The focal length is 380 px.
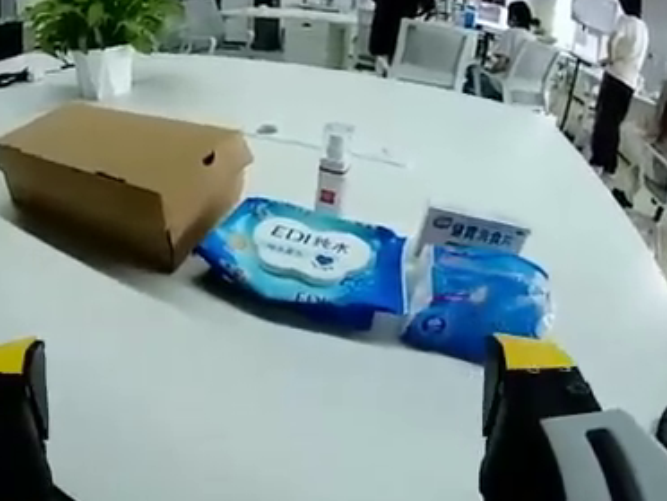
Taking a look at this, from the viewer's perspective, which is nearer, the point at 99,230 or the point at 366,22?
the point at 99,230

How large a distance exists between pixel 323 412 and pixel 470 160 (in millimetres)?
547

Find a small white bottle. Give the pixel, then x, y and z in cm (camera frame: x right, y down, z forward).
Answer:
(332, 171), at (0.0, -7.9, 37.5)

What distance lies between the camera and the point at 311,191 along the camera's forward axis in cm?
50.2

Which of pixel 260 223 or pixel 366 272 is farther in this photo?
pixel 260 223

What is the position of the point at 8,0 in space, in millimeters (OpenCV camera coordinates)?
(-5469, -4072, 3542)

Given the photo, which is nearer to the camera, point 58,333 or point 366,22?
point 58,333

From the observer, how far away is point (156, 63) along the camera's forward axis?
103.6 cm

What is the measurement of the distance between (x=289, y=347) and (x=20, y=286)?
0.896ft

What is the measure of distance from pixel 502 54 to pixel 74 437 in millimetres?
2907

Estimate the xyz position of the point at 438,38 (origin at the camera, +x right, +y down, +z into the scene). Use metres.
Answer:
(0.681, -1.214, 1.951)

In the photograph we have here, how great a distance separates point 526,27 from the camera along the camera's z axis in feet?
7.296

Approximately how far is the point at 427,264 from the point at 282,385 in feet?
0.533

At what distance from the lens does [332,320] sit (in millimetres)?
326

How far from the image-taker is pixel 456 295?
30.9cm

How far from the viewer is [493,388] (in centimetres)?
9.6

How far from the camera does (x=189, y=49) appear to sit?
2.758m

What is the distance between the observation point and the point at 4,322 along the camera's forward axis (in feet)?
0.810
